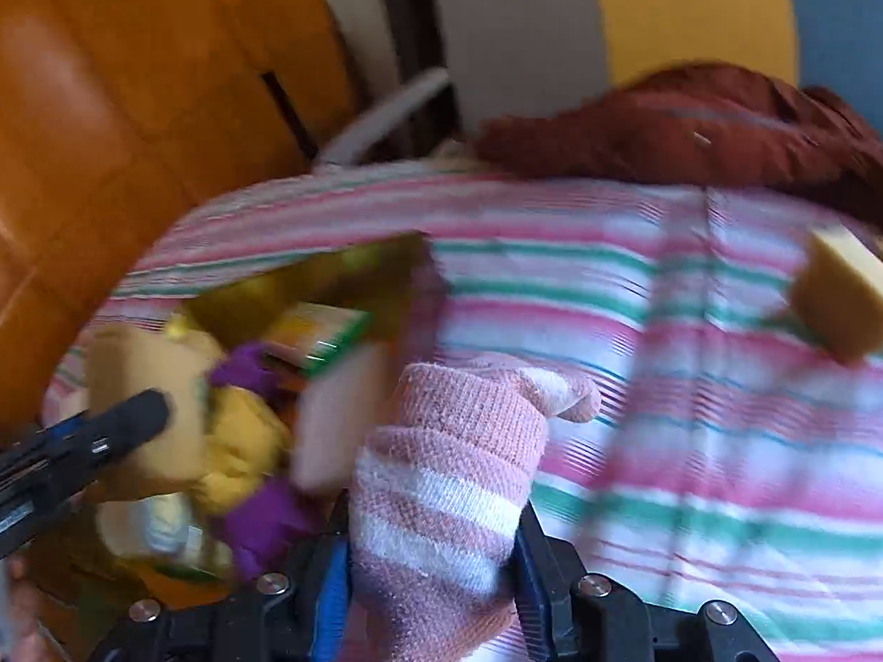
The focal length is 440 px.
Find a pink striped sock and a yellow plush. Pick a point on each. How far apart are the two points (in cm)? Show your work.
Pink striped sock: pixel (442, 480), depth ≈ 9.2 cm
Yellow plush: pixel (246, 439), depth ≈ 23.6 cm
Offset across the image ≈ 11.0 cm
Depth offset = 23.6 − 9.2 = 14.4 cm
Straight-line distance = √(offset across the image² + depth offset²) = √(11.0² + 14.4²) = 18.1 cm
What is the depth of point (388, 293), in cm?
32.6
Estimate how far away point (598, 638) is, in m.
0.063
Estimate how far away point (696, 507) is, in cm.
17.0
